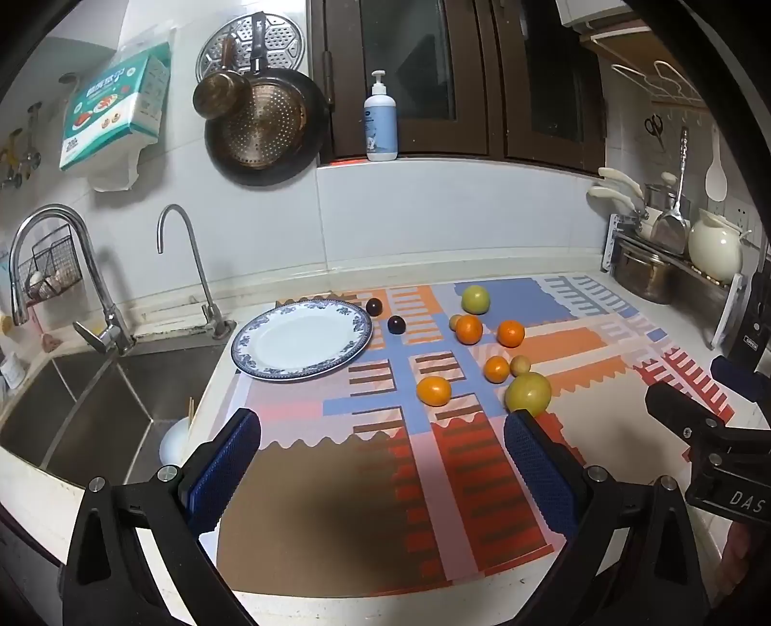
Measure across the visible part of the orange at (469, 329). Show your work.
True size ~ 4.2 cm
Opposite edges: (469, 314), (469, 345)
Size in pixels = 345 - 314 = 31 px
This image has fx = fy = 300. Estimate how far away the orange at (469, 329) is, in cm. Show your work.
Depth = focal length * true size / size in pixels = 300 * 4.2 / 31 = 40.6 cm
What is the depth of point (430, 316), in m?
0.478
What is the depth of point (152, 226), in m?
0.452
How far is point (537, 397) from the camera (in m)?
0.261
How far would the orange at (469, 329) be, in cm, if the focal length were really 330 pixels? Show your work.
Depth = focal length * true size / size in pixels = 330 * 4.2 / 31 = 44.7 cm
